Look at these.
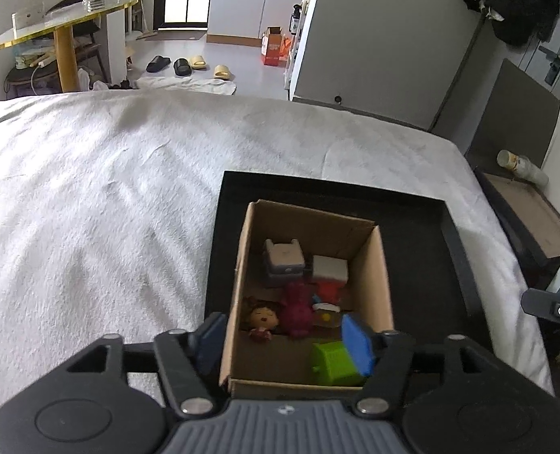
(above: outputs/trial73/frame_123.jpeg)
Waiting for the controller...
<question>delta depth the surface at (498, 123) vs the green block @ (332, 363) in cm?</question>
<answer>50.4</answer>
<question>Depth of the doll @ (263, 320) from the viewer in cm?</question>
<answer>32.4</answer>
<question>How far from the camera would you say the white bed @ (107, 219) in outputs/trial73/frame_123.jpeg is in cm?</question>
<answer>42.0</answer>
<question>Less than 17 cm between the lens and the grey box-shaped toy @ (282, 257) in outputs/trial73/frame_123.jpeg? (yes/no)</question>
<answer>No.</answer>
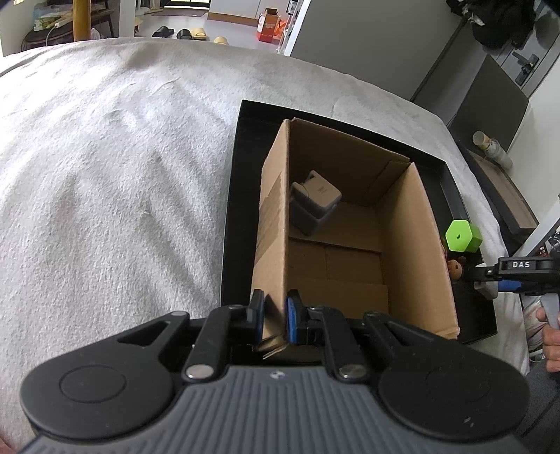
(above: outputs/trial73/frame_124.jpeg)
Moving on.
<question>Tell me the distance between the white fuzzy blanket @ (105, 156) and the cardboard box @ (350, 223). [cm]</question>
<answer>32.9</answer>
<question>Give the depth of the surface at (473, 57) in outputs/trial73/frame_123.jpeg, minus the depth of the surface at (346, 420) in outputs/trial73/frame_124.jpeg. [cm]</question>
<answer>123.5</answer>
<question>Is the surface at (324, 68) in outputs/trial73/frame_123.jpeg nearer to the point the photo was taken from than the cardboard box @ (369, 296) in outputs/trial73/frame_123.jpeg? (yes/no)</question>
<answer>No.</answer>
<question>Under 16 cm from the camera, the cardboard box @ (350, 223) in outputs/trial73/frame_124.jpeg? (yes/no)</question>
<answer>No.</answer>
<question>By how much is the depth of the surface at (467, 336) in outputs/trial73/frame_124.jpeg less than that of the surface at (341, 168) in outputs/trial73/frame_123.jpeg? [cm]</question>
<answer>32.1</answer>
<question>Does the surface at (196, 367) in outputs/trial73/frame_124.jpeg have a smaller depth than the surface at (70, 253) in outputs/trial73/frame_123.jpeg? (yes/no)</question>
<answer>Yes.</answer>
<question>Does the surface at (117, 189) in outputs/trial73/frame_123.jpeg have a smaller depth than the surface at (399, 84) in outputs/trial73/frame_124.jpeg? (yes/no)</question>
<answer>Yes.</answer>
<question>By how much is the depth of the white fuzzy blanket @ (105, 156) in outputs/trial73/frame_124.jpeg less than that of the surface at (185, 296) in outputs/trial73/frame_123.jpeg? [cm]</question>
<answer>8.0</answer>
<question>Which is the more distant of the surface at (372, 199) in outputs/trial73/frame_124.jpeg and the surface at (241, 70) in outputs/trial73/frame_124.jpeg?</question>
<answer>surface at (241, 70) in outputs/trial73/frame_124.jpeg</answer>
